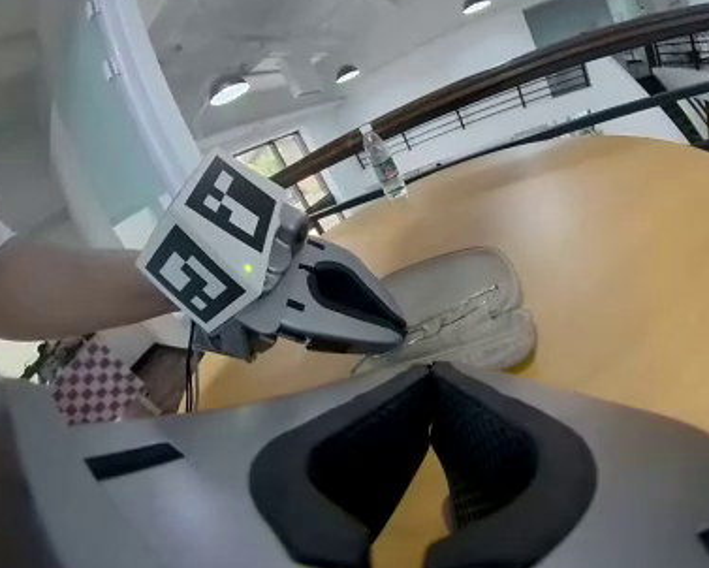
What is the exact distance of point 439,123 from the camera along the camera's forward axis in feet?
16.506

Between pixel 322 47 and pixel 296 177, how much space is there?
511.0 cm

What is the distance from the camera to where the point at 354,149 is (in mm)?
917

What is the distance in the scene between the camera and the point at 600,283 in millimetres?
207

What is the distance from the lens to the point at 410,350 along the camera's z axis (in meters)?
0.246

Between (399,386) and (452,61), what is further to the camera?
(452,61)

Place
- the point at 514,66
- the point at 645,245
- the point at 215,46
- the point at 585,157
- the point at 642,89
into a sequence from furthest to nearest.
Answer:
the point at 215,46 > the point at 642,89 > the point at 514,66 > the point at 585,157 > the point at 645,245

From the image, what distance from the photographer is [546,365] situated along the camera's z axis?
0.195m

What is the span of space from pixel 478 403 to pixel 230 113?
5141 mm

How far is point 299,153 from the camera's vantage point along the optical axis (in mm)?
5906

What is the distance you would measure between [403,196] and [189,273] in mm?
693

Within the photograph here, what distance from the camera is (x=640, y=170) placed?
0.261 m

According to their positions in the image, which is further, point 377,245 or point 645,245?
point 377,245

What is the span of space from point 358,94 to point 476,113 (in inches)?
104.66

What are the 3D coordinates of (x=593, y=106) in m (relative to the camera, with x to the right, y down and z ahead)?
(4.017, -2.967, 3.100)

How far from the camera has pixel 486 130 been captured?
460.6 centimetres

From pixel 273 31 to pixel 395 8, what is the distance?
2.431 metres

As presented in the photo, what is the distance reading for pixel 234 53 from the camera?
11.642 feet

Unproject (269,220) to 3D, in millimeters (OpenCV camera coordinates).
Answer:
(-57, -40, 190)

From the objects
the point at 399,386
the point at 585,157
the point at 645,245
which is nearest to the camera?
the point at 399,386

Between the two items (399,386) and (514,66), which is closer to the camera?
(399,386)

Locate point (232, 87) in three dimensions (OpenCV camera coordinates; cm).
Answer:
(-150.1, -206.6, 273.3)

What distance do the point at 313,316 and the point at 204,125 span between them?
4720 millimetres
